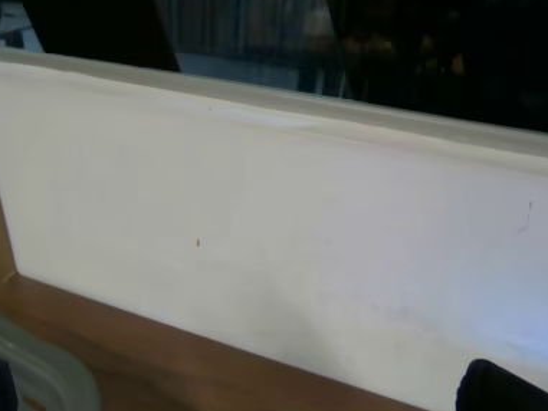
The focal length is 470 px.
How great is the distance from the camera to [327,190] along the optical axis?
0.54 metres

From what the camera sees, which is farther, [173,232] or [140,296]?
[140,296]

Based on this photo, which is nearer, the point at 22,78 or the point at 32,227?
the point at 22,78

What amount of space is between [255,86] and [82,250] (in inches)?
15.07

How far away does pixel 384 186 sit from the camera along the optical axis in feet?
1.70

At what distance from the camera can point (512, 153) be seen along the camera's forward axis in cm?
47.3

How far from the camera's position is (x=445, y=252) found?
0.53 metres

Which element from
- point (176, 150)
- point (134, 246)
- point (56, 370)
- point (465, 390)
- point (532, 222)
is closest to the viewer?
point (465, 390)

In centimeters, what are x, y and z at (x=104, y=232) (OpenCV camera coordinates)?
(-25.4, 4.0, 67.8)

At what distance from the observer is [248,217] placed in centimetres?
59.0

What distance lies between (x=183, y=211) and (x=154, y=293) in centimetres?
16.7

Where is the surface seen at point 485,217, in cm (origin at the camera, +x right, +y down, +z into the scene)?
(21.7, 1.3, 50.1)

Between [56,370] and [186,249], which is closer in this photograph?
[56,370]

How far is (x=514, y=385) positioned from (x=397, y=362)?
0.58 meters

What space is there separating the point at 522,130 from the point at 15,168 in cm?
66.9

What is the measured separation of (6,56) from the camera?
24.70 inches

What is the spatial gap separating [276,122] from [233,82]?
0.08 meters

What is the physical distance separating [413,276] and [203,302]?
0.30m

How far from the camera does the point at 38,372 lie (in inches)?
11.87

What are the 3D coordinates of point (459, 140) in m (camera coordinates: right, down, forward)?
(0.185, -0.065, 0.488)

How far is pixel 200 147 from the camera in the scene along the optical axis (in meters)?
0.56

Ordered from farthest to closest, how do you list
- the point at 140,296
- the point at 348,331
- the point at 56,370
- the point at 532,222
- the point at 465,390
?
the point at 140,296
the point at 348,331
the point at 532,222
the point at 56,370
the point at 465,390

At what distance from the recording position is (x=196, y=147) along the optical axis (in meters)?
0.57
